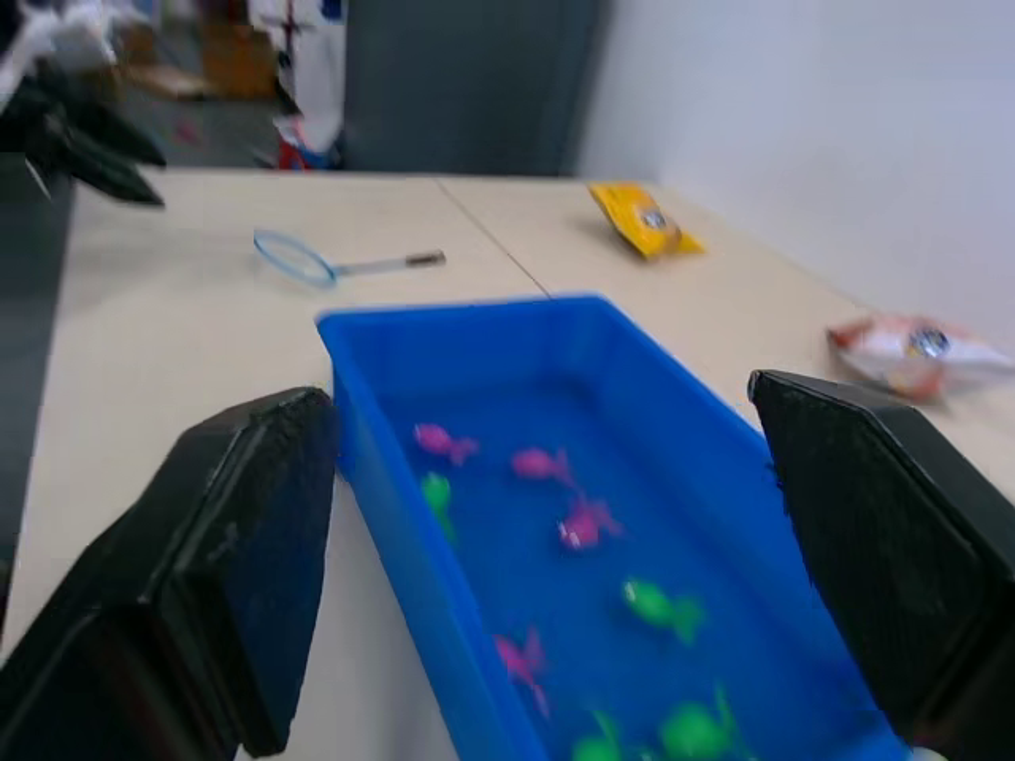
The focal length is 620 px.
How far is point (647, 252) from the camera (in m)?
0.73
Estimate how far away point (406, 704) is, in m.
0.25
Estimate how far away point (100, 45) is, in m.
0.41
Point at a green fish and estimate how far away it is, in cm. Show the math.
Location: (677, 614)
Opposite edges: (624, 588), (698, 625)
Size in the image = sqrt((698 - 624)^2 + (625 - 588)^2) = 83 px
True size: about 3.8 cm
Distance from the camera = focal length * true size / size in the image = 620 * 3.8 / 83 = 28.4 cm
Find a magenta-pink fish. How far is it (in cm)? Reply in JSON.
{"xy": [590, 516], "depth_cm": 34.0}
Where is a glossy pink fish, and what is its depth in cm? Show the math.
Location: (435, 439)
Opposite edges: (415, 432), (470, 455)
Size in the image = sqrt((470 - 415)^2 + (455 - 432)^2) = 60 px
True size: about 3.4 cm
Distance from the camera = focal length * true size / size in the image = 620 * 3.4 / 60 = 35.1 cm
